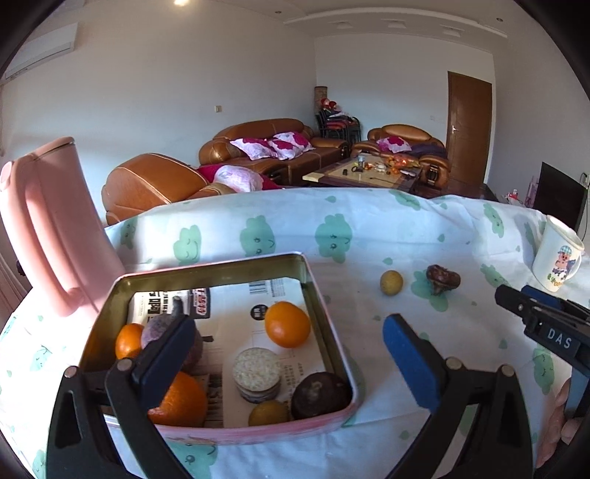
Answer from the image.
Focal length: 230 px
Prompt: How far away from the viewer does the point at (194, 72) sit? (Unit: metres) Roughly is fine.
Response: I'd estimate 1.80 metres.

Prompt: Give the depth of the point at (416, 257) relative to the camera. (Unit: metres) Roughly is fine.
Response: Roughly 0.26 metres from the viewpoint.

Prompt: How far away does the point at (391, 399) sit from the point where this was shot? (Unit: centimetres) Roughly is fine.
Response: The camera is 13 centimetres from the point at (391, 399).

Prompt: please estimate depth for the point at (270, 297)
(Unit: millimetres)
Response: It's 224 millimetres away.

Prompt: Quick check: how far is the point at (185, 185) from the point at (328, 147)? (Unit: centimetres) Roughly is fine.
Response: Looks like 270 centimetres.

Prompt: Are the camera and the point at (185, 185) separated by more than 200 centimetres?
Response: No.

